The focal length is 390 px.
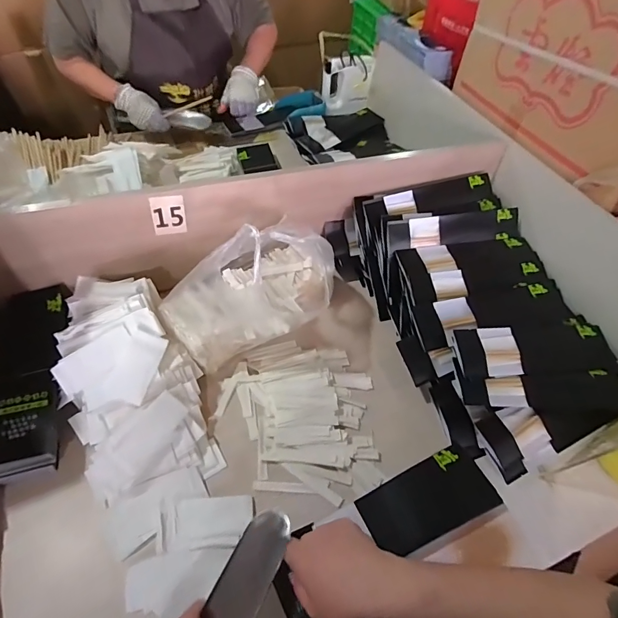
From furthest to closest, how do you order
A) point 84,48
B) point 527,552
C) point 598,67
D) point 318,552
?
point 84,48
point 598,67
point 527,552
point 318,552

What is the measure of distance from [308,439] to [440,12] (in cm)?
109.5

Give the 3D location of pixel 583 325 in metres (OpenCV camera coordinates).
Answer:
(0.454, 0.027, 0.642)

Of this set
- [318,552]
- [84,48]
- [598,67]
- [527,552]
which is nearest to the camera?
[318,552]

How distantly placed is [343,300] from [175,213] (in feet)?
1.076

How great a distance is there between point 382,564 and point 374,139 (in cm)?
96.9

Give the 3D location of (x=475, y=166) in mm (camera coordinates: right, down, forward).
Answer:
(328, -282, 765)

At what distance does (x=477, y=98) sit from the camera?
818 mm

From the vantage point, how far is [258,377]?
60.6 centimetres

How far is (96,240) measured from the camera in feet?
2.038

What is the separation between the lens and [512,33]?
70.9 cm

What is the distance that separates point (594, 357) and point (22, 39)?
5.825ft

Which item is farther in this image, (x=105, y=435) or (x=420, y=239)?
(x=420, y=239)

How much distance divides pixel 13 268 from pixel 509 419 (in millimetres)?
769

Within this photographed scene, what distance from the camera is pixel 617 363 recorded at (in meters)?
0.616

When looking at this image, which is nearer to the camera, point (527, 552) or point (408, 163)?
point (527, 552)

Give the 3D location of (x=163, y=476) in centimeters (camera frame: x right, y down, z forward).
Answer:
(-18.6, 21.5, 49.7)

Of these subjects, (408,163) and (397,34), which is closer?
(408,163)

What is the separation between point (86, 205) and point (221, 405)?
0.366 meters

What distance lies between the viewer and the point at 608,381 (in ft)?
1.958

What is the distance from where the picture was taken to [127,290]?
22.20 inches

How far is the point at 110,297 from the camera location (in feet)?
1.831

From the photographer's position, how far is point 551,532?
498 millimetres
